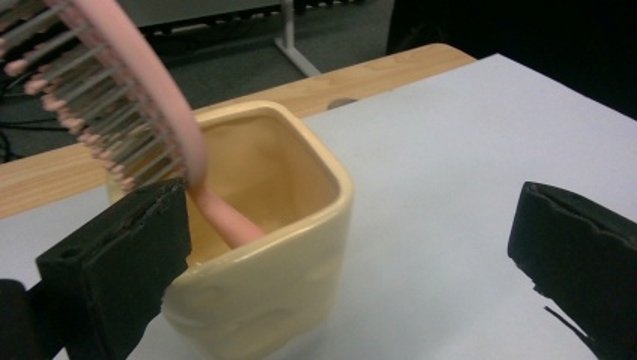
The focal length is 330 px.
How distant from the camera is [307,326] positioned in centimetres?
18.1

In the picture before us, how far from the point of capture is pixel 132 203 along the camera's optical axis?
7.4 centimetres

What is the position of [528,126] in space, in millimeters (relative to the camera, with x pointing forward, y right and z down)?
(343, 222, -57)

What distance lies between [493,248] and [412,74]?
11.36 inches

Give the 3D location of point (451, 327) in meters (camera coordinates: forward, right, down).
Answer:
(0.199, 0.082, 0.091)

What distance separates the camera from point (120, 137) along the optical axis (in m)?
0.099

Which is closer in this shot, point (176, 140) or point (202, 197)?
point (176, 140)

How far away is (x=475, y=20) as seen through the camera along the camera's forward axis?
1099 millimetres

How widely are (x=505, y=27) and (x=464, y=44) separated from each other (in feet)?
0.754

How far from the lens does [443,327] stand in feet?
0.654

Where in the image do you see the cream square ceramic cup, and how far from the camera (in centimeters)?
[263, 248], 10.7 centimeters

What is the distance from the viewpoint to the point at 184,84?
1.485 m

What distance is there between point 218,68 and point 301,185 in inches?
62.76

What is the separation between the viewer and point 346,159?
0.983ft

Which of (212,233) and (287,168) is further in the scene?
(212,233)

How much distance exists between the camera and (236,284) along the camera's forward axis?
0.109m

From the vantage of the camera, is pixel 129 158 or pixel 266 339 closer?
pixel 129 158

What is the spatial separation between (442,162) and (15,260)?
33.7cm
